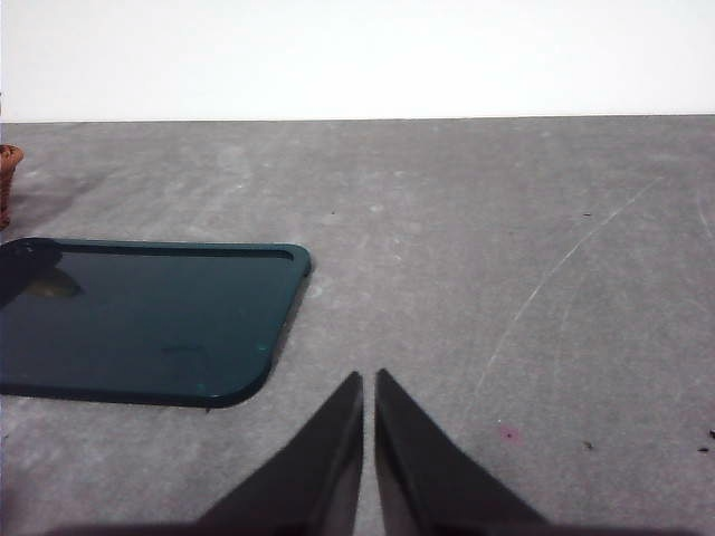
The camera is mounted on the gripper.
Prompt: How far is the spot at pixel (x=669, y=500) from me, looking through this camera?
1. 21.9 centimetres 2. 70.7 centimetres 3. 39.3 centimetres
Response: 1.

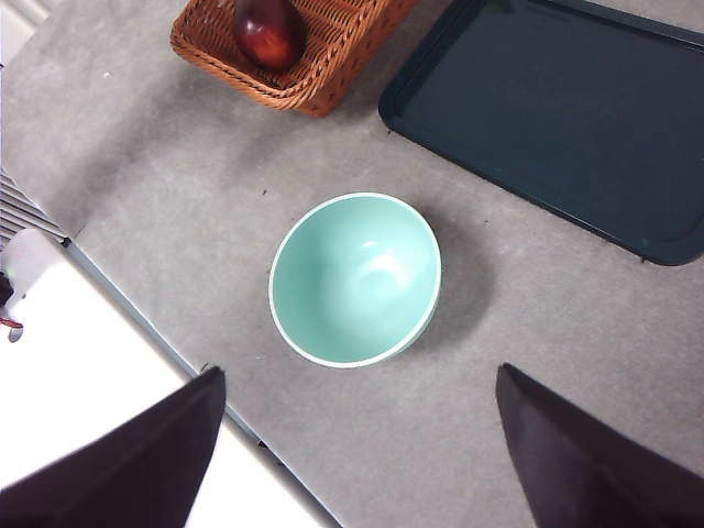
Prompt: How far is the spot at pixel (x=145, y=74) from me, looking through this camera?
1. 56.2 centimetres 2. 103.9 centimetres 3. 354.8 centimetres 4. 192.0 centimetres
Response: 1.

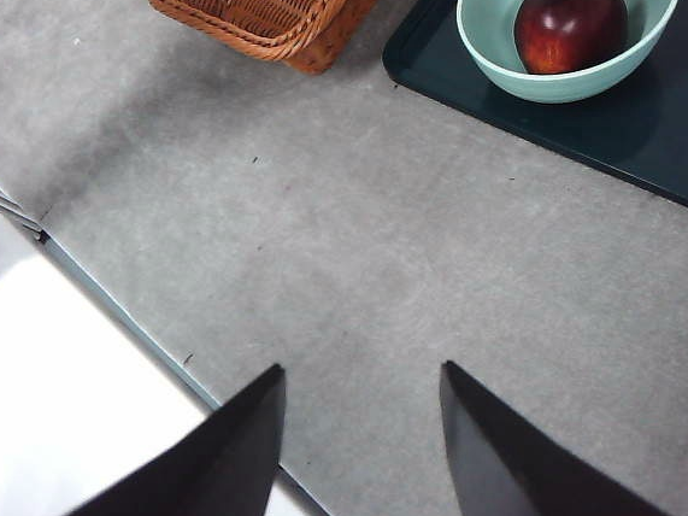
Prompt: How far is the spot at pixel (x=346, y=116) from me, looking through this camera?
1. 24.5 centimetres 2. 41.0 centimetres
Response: 2.

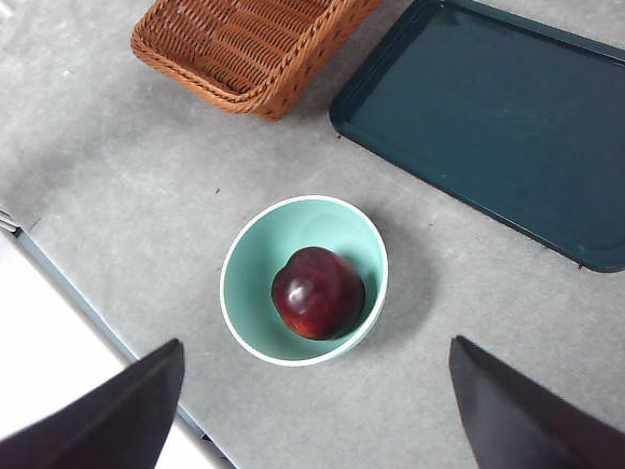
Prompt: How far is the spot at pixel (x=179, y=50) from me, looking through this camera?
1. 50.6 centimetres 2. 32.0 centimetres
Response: 1.

